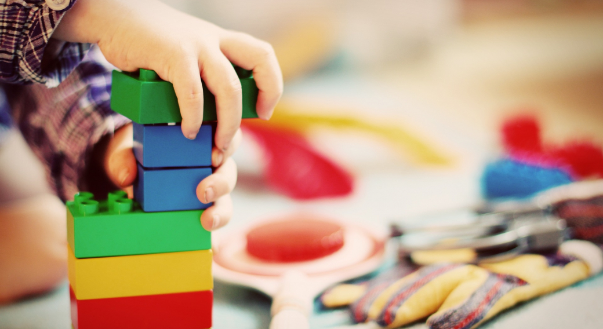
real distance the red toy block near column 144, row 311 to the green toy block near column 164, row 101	3.8 inches
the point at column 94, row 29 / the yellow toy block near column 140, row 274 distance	4.6 inches
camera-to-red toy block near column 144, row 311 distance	14.1 inches
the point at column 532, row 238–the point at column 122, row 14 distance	9.7 inches
